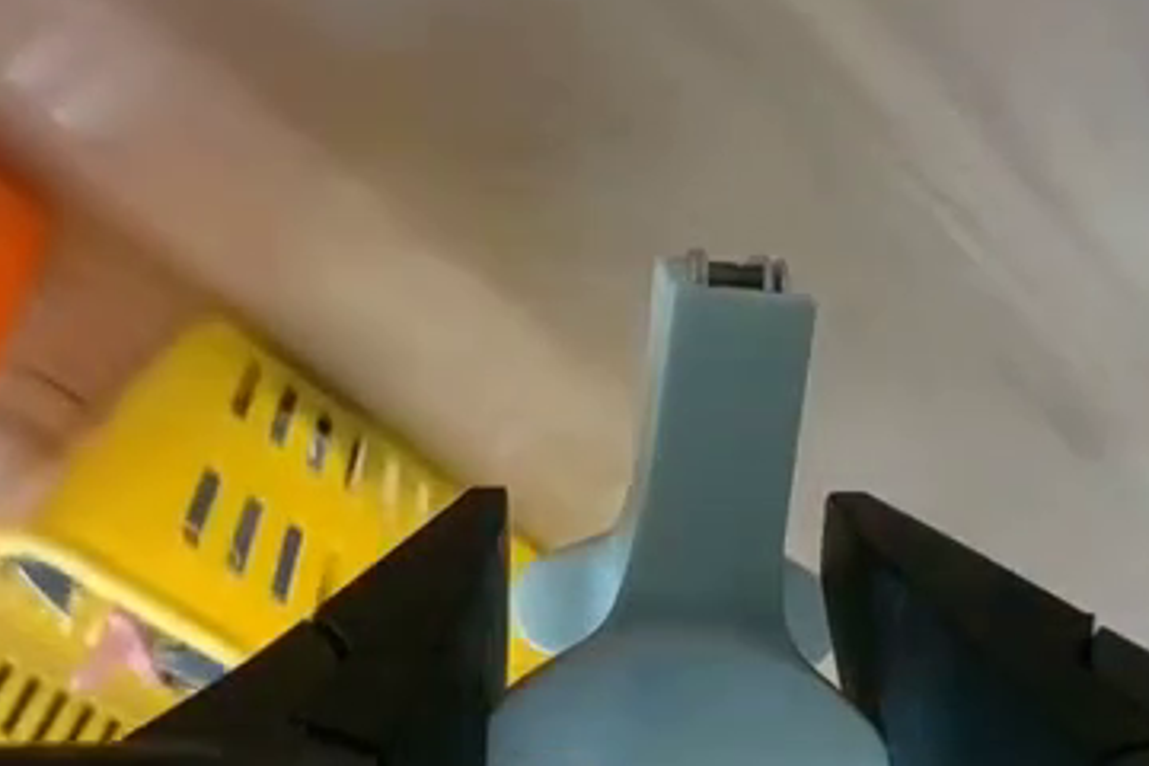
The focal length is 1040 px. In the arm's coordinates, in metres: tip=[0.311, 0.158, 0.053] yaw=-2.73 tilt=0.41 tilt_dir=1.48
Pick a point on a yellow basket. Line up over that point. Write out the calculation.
Yellow basket: pixel (237, 496)
Going straight down, the gripper lands at: (683, 560)
Offset right in the image ≈ -0.062 m
Offset up in the image ≈ -0.017 m (measured parallel to the ground, though from here the point appears above the landing spot)
Image right, in the arm's axes = (cos(yaw), sin(yaw)) = (cos(-2.73), sin(-2.73)) = (-0.916, -0.400)
Image up, in the arm's axes = (-sin(yaw), cos(yaw)) = (0.400, -0.916)
Move = offset right · image right + offset up · image up = -0.062 · (-0.916, -0.400) + (-0.017) · (0.400, -0.916) = (0.050, 0.040) m
Target = tip + move = (0.311, 0.158) + (0.050, 0.040) = (0.361, 0.198) m
Length of the move = √(0.050² + 0.040²) = 0.064 m
Already lined up (within 0.02 m)? 0.064 ≥ 0.02, so no
